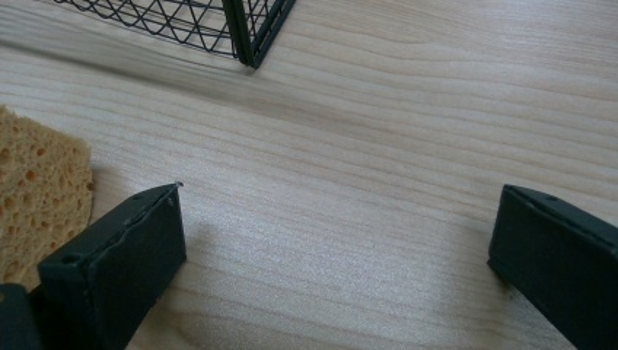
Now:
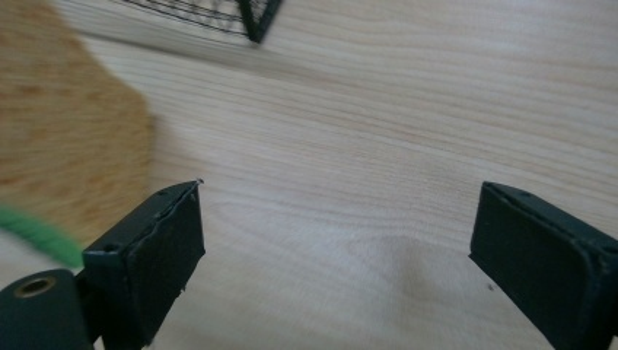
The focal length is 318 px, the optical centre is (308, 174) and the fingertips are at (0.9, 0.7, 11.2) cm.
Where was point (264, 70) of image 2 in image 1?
[261, 105]
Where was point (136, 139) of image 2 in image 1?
[66, 206]
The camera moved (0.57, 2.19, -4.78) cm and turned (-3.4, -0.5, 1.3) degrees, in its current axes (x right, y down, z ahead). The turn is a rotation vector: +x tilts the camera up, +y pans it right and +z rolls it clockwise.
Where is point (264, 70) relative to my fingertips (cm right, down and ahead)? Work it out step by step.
Same point in image 1: (261, 105)
Lens distortion: small
Corrected for the turn = (261, 105) rotated by (3.4, 0.5, -1.3) degrees = (261, 86)
Disparity in y = 86 - 70 = 16 px
Pixels from centre = 86 - 174 = -88 px
Depth = (focal length * move down - pixels from centre * move ahead) / disparity = (318 * 2.19 - (-88) * (-4.78)) / 16 = (696.42 - 420.64) / 16 = 275.78 / 16 = 17.2 cm
Right of the camera = (x - centre x) * depth / focal length = (264 - 308) * 17.2 / 318 = -2.4 cm
Down from the camera = (y - centre y) * depth / focal length = (70 - 174) * 17.2 / 318 = -5.6 cm
From the fingertips = (right, down, depth) - fingertips = (-2.4, -5.6, 17.2) - (0.9, 0.7, 11.2) = (-3.3, -6.3, 6.0) cm
Between the fingers? no
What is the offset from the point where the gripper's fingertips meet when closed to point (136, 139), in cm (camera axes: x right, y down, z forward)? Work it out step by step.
Same point in image 1: (66, 206)
Lens distortion: small
Corrected for the turn = (66, 206) rotated by (3.4, 0.5, -1.3) degrees = (72, 192)
Disparity in x = 72 - 136 = -64 px
Pixels from centre = 72 - 308 = -236 px
Depth = (focal length * move right - pixels from centre * move ahead) / disparity = (318 * 0.57 - (-236) * (-4.78)) / (-64) = (181.26 - 1128.08) / (-64) = -946.82 / (-64) = 14.8 cm
Right of the camera = (x - centre x) * depth / focal length = (136 - 308) * 14.8 / 318 = -8.0 cm
Down from the camera = (y - centre y) * depth / focal length = (139 - 174) * 14.8 / 318 = -1.6 cm
From the fingertips = (right, down, depth) - fingertips = (-8.0, -1.6, 14.8) - (0.9, 0.7, 11.2) = (-8.9, -2.3, 3.6) cm
Between the fingers? no
